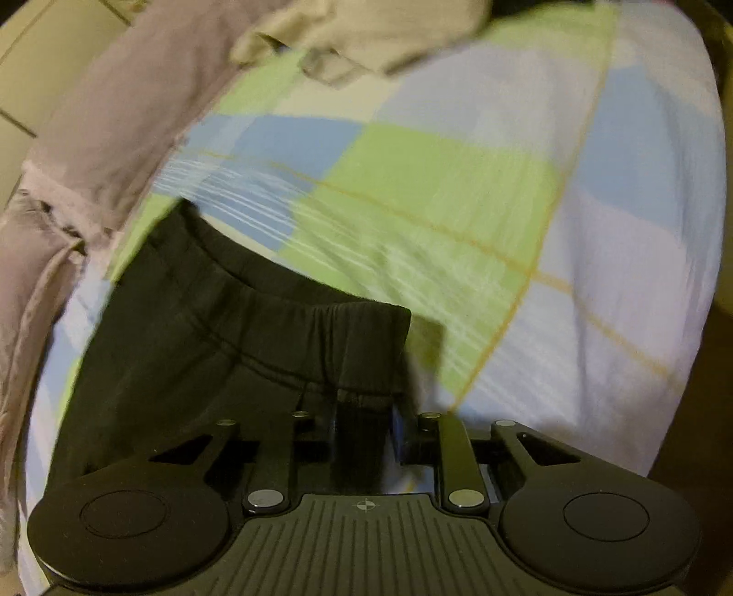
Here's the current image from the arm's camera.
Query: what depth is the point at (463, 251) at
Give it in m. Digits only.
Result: 0.19
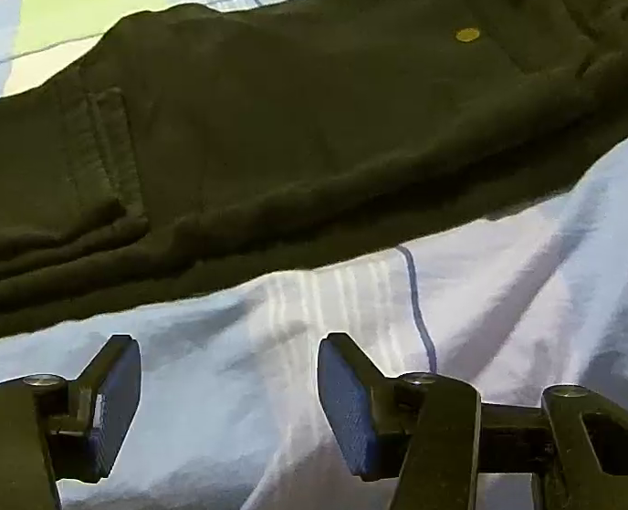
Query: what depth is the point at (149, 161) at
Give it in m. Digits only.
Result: 0.34
